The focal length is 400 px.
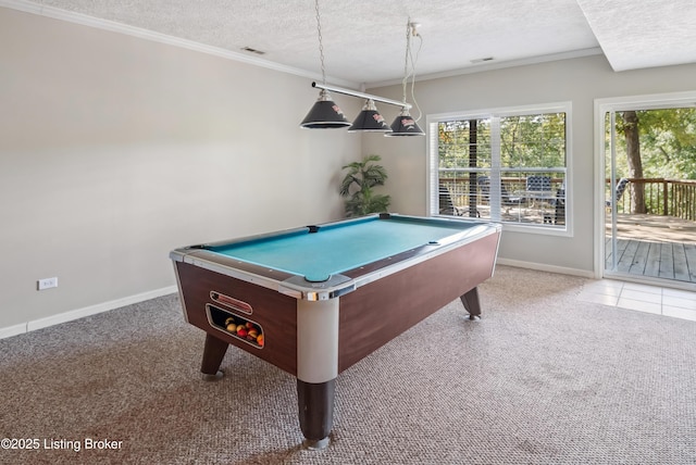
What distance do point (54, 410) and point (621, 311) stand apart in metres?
4.40

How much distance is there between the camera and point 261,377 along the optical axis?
2566 mm

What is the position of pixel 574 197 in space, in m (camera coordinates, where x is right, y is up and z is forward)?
(2.72, 0.42, 4.78)

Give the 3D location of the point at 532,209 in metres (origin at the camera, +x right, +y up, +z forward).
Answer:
(2.41, 0.31, 5.20)

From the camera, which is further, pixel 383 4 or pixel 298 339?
pixel 383 4

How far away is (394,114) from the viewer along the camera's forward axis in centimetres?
627

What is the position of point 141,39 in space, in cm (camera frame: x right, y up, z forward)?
(-198, 186, 383)

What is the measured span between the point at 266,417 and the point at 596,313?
308 centimetres

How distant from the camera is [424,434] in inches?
78.7

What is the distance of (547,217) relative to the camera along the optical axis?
5.11 m

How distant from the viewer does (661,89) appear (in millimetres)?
4176

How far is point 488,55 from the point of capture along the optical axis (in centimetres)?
472

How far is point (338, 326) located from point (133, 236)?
3.00 m

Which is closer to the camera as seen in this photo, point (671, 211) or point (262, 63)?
point (262, 63)

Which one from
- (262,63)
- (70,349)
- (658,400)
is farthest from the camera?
(262,63)

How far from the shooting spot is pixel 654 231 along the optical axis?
21.9ft

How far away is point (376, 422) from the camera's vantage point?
82.8 inches

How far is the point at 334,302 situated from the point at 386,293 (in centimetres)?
43

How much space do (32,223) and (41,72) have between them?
1243 mm

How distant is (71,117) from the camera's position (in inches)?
136

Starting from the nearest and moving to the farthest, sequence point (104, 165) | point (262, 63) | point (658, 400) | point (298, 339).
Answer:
point (298, 339)
point (658, 400)
point (104, 165)
point (262, 63)

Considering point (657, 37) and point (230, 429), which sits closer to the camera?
point (230, 429)

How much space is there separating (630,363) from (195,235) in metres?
4.08
